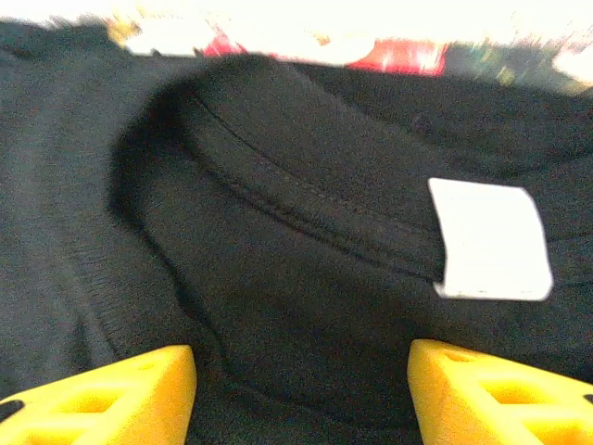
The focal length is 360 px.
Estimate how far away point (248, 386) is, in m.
0.091
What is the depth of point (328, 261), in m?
0.083
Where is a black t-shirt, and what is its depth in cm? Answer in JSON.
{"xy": [232, 208], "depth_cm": 8.7}
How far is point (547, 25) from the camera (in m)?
0.114
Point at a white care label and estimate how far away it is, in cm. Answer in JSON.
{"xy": [491, 222], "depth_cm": 8.4}
